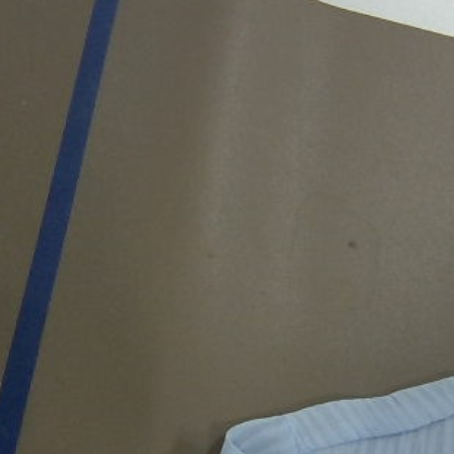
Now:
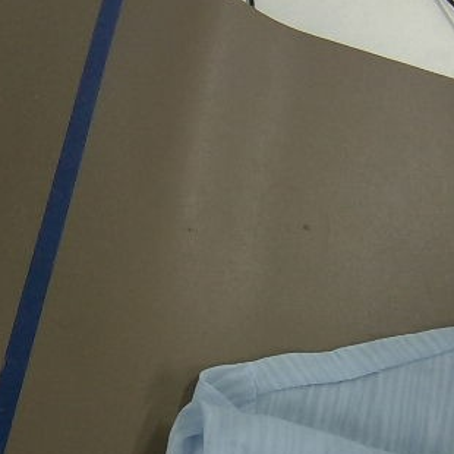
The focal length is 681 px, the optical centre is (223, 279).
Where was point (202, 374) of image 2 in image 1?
[229, 433]
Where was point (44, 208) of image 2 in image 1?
[36, 238]
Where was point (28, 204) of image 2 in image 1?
[17, 233]
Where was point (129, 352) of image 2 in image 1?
[142, 409]
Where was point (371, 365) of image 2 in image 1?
[436, 411]
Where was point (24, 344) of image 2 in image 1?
[15, 407]
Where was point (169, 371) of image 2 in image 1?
[191, 431]
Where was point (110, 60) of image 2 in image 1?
[111, 54]
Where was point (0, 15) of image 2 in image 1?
out of view
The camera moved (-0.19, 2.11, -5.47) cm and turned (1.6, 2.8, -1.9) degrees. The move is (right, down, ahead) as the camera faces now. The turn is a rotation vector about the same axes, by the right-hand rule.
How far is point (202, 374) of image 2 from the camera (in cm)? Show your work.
Match in image 1: (229, 433)
Lens distortion: small
Corrected for the turn = (229, 433) rotated by (-1.6, -2.8, 1.9) degrees = (190, 453)
Shift in y = 453 − 374 = 79 px
Pixels from centre = 453 − 279 = 174 px
Depth = (focal length × move down − pixels from centre × move ahead) / shift = (681 × 2.11 − 174 × (-5.47)) / 79 = (1436.91 − (-951.78)) / 79 = 2388.69 / 79 = 30.2 cm
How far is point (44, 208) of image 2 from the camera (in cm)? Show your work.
Match in image 1: (36, 238)
Lens distortion: small
Corrected for the turn = (36, 238) rotated by (-1.6, -2.8, 1.9) degrees = (1, 250)
Shift in x = 1 − 44 = -43 px
Pixels from centre = 1 − 223 = -222 px
Depth = (focal length × move right − pixels from centre × move ahead) / shift = (681 × (-0.19) − (-222) × (-5.47)) / (-43) = (-129.39 − 1214.34) / (-43) = -1343.73 / (-43) = 31.2 cm
